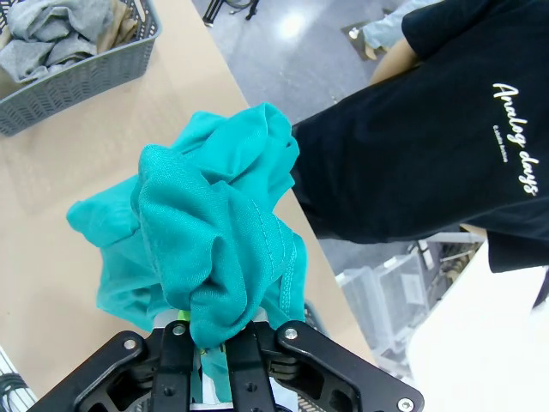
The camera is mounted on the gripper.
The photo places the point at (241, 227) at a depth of 0.12 m.
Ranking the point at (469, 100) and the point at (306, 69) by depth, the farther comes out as the point at (306, 69).
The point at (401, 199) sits 0.48 m from the camera.
